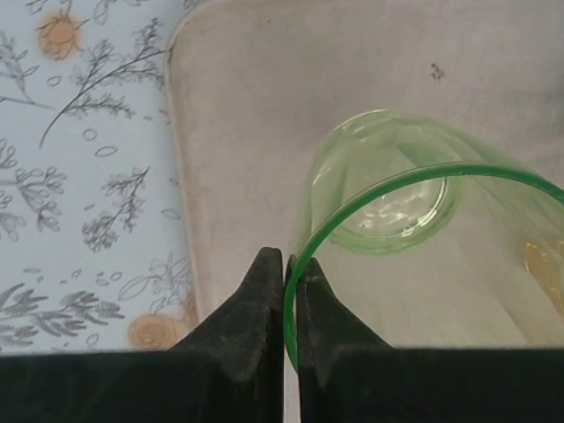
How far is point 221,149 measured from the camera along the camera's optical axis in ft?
0.843

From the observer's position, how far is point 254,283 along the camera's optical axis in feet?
0.376

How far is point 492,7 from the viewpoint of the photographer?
23.7 cm

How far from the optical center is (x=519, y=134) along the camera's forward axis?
25.4 centimetres

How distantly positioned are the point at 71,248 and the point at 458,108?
213mm

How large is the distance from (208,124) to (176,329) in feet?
0.383

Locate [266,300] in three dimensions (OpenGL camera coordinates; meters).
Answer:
(-0.003, -0.018, -0.103)

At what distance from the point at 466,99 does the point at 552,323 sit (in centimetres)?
13.2

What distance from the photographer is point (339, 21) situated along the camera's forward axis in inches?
9.40

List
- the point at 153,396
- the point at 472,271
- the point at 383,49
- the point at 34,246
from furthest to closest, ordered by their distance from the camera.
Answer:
the point at 34,246 > the point at 383,49 > the point at 472,271 > the point at 153,396

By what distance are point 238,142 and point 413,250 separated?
108 mm

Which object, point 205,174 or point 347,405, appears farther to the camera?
point 205,174

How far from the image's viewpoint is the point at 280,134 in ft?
0.835

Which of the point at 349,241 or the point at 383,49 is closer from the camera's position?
the point at 349,241

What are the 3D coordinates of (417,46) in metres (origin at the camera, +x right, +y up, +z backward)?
(0.065, 0.079, -0.242)

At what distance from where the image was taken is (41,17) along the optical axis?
24.2cm

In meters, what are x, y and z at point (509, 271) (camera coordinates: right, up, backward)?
(0.075, -0.020, -0.169)

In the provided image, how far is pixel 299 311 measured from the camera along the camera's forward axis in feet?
0.330

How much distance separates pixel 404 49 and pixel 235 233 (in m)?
0.124

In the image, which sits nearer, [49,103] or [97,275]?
[49,103]

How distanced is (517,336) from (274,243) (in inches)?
5.43

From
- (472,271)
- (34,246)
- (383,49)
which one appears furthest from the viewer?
(34,246)

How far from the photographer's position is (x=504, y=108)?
0.251m
